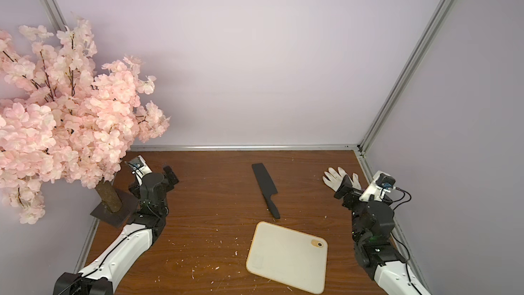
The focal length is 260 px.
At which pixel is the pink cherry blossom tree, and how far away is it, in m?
(97, 112), 0.652 m
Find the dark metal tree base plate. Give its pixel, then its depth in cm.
(101, 212), 102.4 cm
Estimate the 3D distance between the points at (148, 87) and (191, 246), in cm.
55.8
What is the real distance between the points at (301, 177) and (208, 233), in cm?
47.9
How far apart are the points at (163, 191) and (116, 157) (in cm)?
16.0
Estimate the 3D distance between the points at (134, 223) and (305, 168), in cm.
79.2
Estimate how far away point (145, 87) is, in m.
0.69
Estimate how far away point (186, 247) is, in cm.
92.5
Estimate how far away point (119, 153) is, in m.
0.68
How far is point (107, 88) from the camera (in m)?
0.65
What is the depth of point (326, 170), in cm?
113.5
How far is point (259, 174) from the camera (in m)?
1.14
